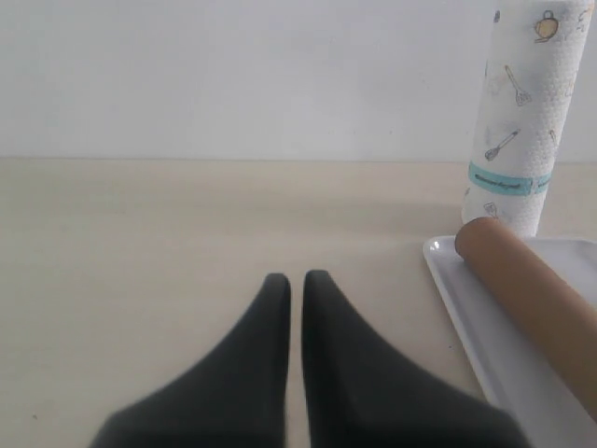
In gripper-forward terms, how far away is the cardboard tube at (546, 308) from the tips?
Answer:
approximately 20.7 centimetres
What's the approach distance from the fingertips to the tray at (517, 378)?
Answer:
approximately 17.4 centimetres
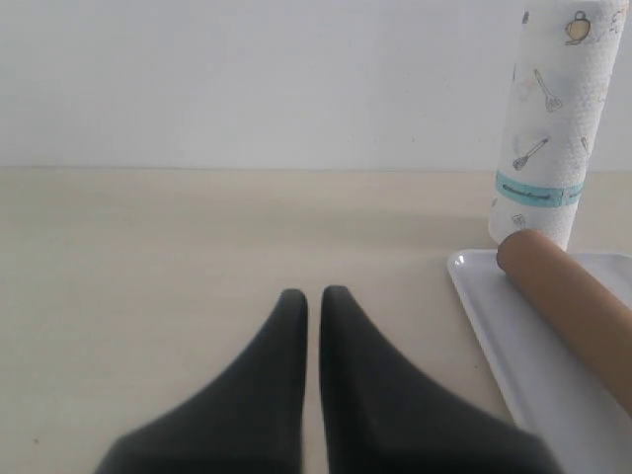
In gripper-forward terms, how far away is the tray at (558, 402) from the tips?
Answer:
approximately 17.2 centimetres
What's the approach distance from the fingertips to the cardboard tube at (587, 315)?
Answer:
approximately 21.9 centimetres
